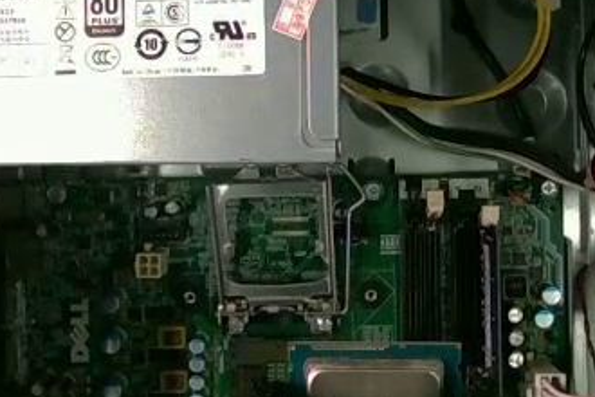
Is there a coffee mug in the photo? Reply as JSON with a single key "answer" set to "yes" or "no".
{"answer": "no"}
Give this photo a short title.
Inside a Dell desktop computer
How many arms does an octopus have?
Eight
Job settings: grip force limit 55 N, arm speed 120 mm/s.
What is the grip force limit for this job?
55 N
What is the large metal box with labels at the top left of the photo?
It is a power supply unit.
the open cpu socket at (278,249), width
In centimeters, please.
4.9
